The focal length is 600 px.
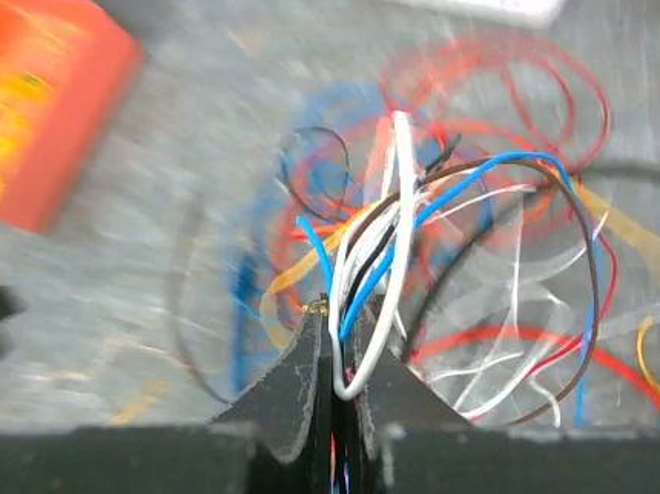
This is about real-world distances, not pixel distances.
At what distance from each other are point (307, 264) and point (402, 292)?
7.4 cm

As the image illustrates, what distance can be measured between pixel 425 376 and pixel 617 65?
239 mm

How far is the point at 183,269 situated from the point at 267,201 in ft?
0.275

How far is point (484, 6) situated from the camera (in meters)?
0.407

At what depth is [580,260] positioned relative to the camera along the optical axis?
0.357 m

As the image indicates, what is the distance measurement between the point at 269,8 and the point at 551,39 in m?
0.237

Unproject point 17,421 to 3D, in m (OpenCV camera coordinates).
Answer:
(-0.247, 0.138, 0.482)

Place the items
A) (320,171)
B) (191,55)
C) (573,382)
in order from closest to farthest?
(573,382) → (320,171) → (191,55)

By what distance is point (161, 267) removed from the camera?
0.473m

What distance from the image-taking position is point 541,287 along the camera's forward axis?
0.360 m

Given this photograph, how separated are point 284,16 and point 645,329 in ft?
1.194

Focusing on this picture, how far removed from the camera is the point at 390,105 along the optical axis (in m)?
0.438

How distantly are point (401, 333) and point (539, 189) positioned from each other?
0.128 m

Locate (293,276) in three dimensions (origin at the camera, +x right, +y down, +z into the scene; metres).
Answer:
(-0.025, 0.021, 0.427)

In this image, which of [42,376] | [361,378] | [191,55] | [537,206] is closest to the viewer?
[361,378]

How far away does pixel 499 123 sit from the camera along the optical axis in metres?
0.403

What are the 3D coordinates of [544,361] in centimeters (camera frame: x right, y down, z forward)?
(12.6, 6.7, 34.8)

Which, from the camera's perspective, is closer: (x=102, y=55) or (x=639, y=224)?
(x=639, y=224)

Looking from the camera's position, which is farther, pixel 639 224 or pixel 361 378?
pixel 639 224

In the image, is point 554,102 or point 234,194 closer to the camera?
point 554,102

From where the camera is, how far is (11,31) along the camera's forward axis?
2.023 ft

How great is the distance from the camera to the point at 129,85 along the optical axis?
0.543m

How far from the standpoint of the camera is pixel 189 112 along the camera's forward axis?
50.8cm
